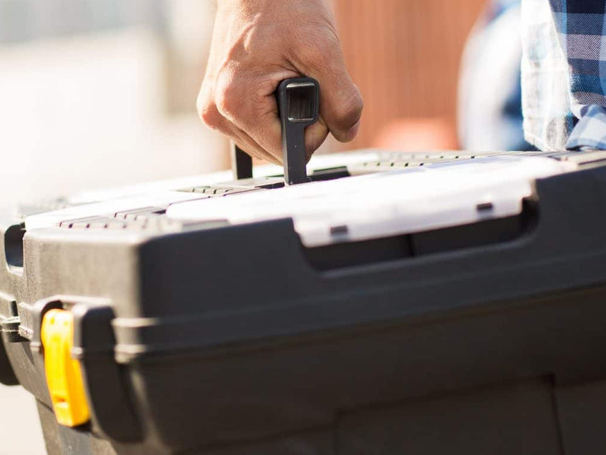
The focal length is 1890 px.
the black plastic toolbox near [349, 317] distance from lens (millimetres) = 1050
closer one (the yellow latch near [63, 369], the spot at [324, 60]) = yellow latch near [63, 369]
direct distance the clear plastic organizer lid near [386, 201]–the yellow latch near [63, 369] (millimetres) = 208
